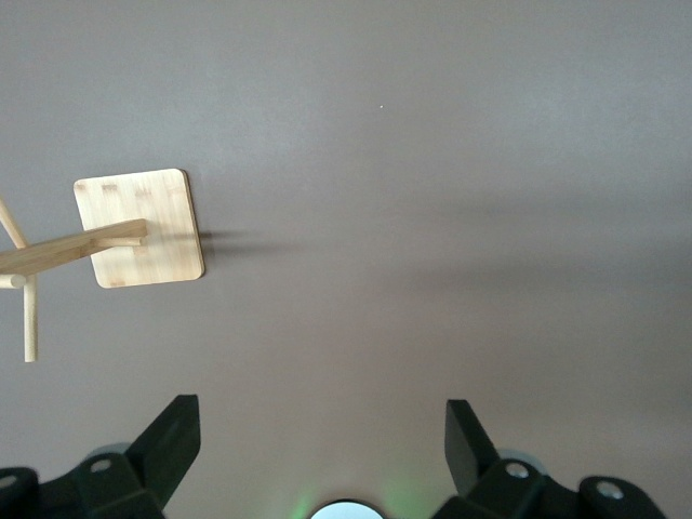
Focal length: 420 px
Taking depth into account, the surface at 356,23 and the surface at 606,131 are 37 cm apart.
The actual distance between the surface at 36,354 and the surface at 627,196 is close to 73 cm.
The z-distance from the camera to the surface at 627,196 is 58 cm.
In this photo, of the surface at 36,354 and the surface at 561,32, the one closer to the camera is the surface at 36,354.
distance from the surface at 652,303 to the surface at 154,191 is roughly 74 cm
